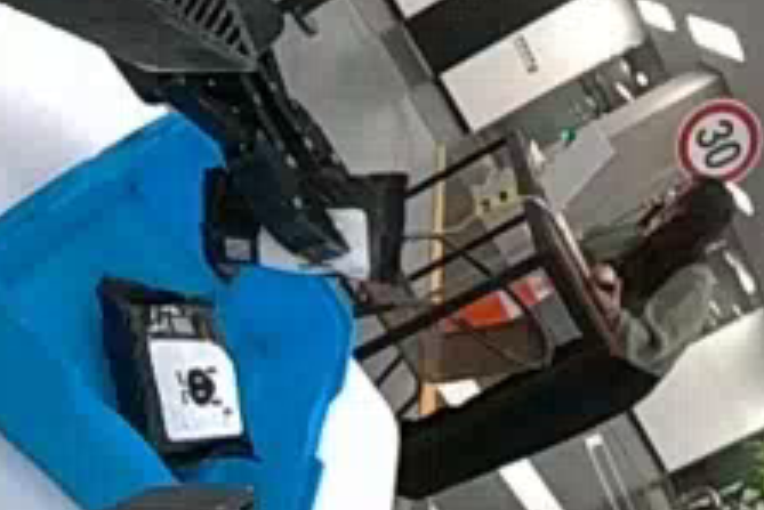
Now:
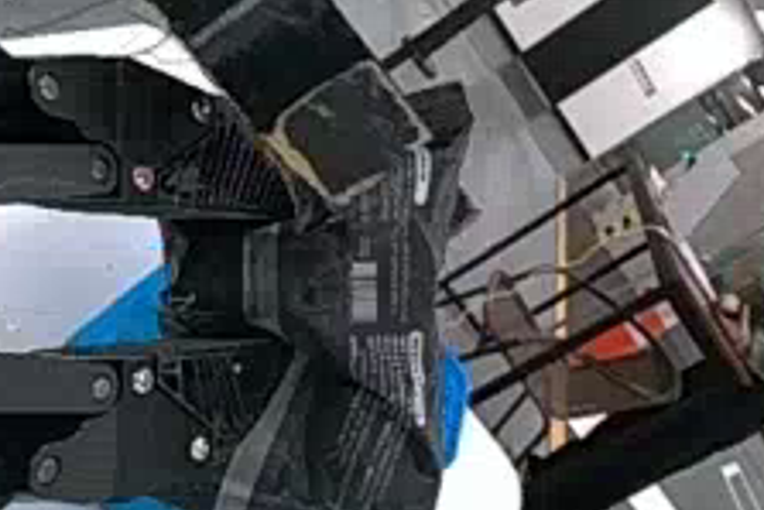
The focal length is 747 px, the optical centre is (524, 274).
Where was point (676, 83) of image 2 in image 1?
[557, 63]
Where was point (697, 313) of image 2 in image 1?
[570, 281]
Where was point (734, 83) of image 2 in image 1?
[613, 68]
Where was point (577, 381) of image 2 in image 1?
[451, 347]
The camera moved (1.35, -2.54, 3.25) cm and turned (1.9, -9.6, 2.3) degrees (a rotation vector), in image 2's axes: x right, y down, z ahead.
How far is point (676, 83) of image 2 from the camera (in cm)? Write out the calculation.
In image 1: (557, 63)
Lens distortion: small
Without the rotation = (557, 63) rotated by (-1.9, 9.6, -2.3) degrees = (675, 82)
Disparity in x = 675 - 676 = -1 px, too small to triangulate
Depth by eye ≈ 670.6 cm
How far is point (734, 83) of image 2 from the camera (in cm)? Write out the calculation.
In image 1: (613, 68)
Lens distortion: small
Without the rotation = (613, 68) rotated by (-1.9, 9.6, -2.3) degrees = (734, 82)
Disparity in y = 82 - 83 = -1 px, too small to triangulate
Depth by eye ≈ 667.0 cm
